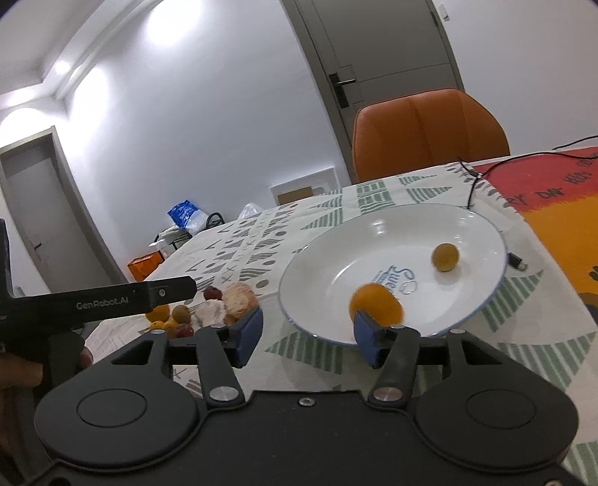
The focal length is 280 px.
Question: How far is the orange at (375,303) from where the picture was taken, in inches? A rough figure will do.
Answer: Its depth is about 7 in.

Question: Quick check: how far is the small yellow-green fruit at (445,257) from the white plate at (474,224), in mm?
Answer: Looks like 47 mm.

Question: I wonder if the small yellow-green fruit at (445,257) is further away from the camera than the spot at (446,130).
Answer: no

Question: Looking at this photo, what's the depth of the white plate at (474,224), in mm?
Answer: Estimated at 229 mm.

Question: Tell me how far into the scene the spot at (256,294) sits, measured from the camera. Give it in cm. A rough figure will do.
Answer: 33 cm, roughly.

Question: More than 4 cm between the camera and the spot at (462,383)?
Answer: yes

